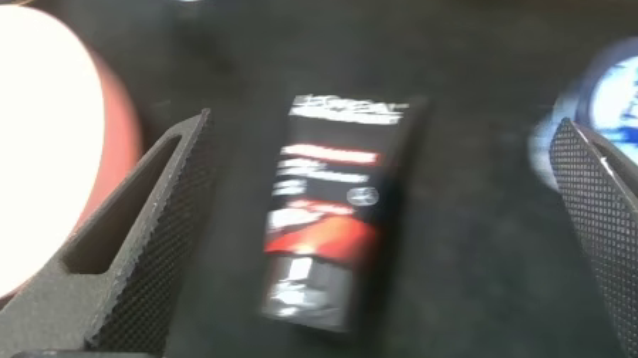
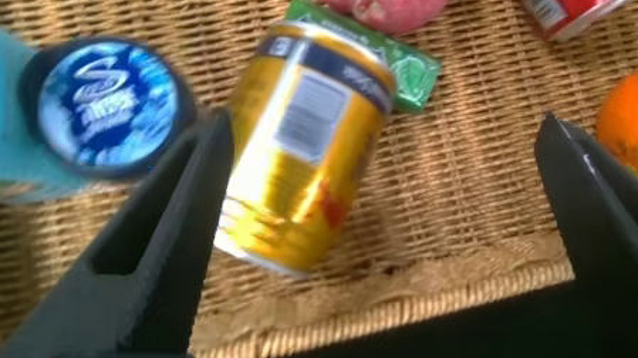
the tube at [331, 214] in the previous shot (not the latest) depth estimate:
220 millimeters
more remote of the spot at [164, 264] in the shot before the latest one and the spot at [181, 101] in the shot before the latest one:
the spot at [181, 101] in the shot before the latest one
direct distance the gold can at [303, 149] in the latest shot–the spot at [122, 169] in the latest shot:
62 millimeters
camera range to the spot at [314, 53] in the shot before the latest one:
272 millimeters
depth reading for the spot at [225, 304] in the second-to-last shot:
266 millimeters
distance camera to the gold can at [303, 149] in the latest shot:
176 millimeters
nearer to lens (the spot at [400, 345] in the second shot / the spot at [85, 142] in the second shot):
the spot at [85, 142] in the second shot
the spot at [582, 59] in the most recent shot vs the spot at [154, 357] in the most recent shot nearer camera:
the spot at [154, 357] in the most recent shot
